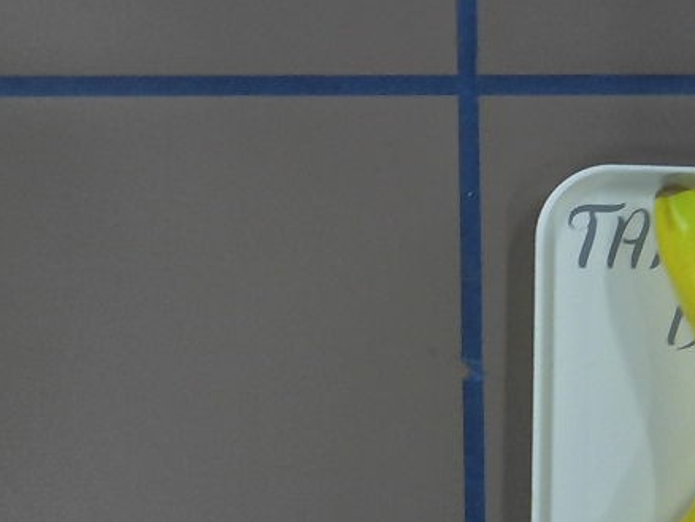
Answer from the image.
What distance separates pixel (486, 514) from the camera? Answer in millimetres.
About 347 mm.

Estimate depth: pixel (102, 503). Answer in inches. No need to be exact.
It's 14 in away.

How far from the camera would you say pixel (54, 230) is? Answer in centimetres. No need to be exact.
Roughly 36 cm from the viewpoint.

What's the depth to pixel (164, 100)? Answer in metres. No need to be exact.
About 0.35 m.

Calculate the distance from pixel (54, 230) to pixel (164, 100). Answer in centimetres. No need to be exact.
Around 8 cm.

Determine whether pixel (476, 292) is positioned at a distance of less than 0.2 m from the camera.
no

